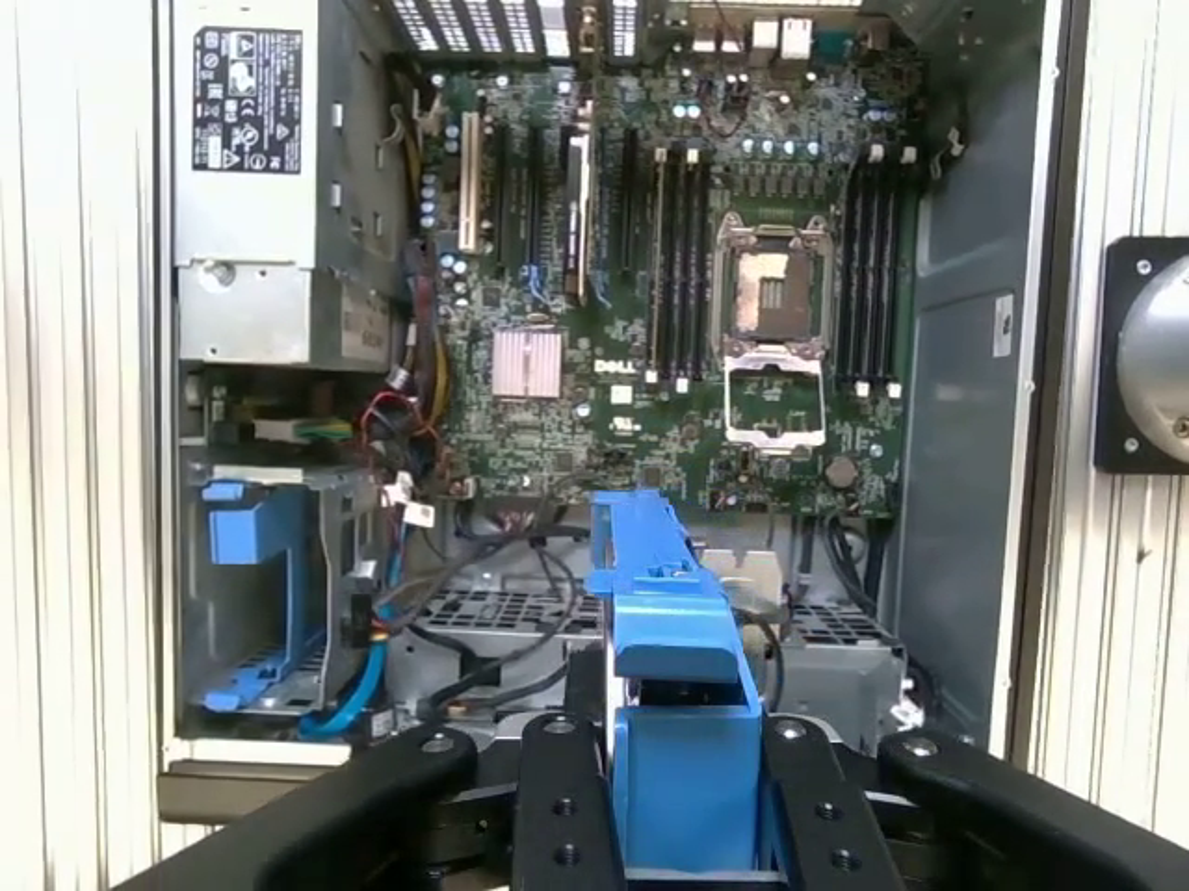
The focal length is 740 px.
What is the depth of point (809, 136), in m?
0.474
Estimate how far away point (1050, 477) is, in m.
0.343
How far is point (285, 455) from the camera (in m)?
0.402
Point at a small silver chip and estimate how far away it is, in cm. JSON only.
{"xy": [526, 353], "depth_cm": 48.3}
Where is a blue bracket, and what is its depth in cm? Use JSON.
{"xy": [688, 756], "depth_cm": 10.9}
